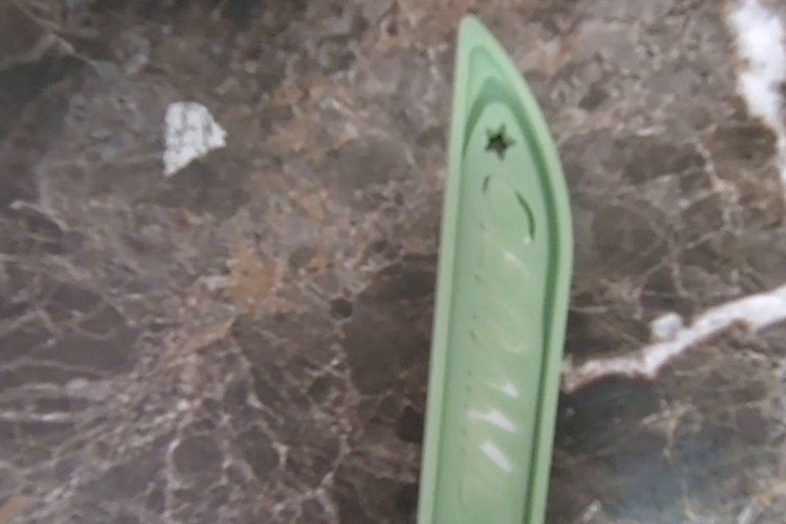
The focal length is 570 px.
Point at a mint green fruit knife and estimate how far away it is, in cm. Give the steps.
Pixel: (475, 448)
Endpoints: (425, 431), (552, 442)
Span in pixels = √((552 - 425)² + (442 - 431)²) = 127 px
Actual span ≈ 1.9 cm
Distance from the camera = focal length × actual span / span in pixels = 570 × 1.9 / 127 = 8.5 cm
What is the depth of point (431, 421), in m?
0.08
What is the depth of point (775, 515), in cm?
9.0
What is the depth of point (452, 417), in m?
0.08
